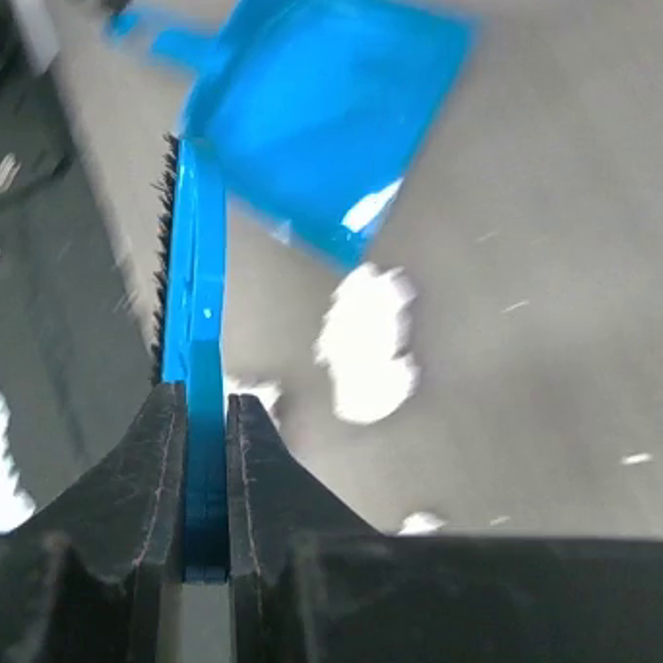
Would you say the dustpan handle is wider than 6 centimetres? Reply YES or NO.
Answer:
NO
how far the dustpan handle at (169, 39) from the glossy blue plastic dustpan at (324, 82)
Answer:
9.2 centimetres
